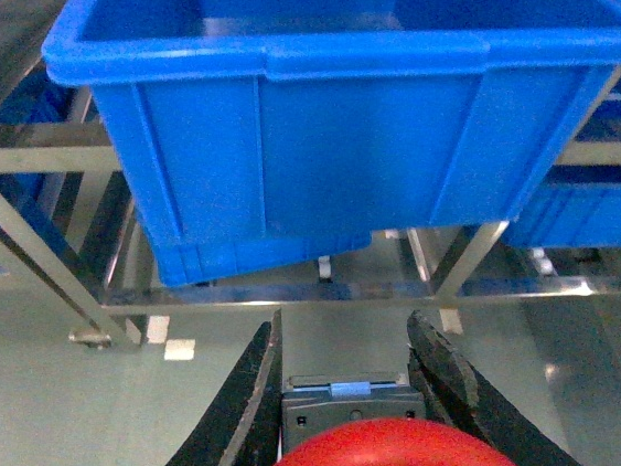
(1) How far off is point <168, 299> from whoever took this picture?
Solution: 823 mm
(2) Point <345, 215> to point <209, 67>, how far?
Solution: 158 mm
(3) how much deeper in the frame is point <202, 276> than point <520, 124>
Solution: 526 mm
